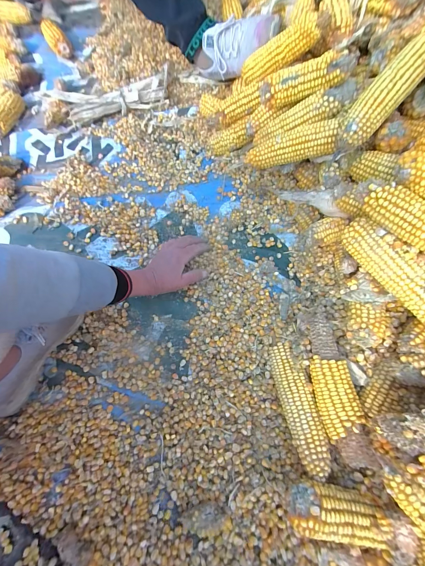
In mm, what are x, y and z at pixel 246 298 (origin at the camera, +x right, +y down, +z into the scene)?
(61, 28, 479)

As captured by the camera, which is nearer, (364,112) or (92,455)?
(364,112)

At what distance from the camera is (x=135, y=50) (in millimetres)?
711

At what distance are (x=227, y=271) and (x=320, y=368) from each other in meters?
0.223

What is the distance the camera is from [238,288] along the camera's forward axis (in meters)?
0.487

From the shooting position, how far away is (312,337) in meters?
0.392

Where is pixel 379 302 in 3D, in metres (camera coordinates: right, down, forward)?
(0.232, 0.027, 0.376)

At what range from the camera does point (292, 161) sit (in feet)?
1.502

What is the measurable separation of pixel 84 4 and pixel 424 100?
1015 mm

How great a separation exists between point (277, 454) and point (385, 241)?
12.96 inches

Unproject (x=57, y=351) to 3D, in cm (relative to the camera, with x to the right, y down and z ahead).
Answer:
(-26.8, 11.9, 46.9)

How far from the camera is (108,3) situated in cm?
81.3

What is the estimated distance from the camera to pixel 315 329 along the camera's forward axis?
39.2 cm

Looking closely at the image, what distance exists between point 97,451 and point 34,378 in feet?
0.512

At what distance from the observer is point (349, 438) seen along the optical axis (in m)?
0.333

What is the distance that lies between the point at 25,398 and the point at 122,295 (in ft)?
0.779

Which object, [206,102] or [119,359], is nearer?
[119,359]

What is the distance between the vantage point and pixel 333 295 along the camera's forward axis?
0.453m

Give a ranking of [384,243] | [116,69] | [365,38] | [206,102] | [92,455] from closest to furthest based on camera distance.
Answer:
[384,243]
[92,455]
[365,38]
[206,102]
[116,69]

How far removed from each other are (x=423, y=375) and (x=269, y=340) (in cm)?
20.2

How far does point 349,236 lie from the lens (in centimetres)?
36.5

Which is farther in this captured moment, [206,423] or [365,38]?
[365,38]

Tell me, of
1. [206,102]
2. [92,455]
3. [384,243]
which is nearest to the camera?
[384,243]
